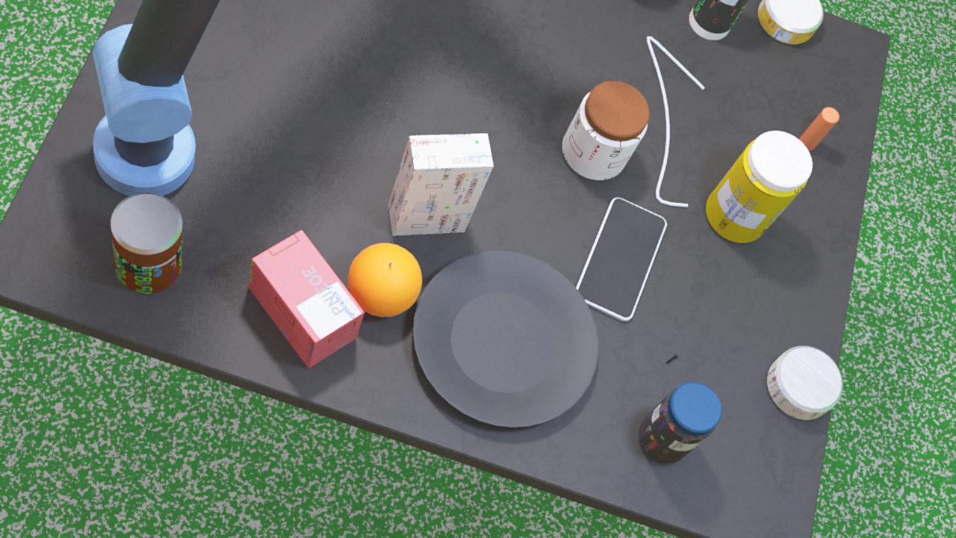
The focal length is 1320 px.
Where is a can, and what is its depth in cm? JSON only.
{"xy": [147, 242], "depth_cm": 138.9}
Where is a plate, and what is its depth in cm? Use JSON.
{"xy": [506, 338], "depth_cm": 154.5}
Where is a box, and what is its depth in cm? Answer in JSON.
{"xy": [439, 183], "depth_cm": 147.1}
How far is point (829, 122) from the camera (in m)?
1.694
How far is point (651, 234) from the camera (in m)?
1.643
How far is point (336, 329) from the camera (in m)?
1.427
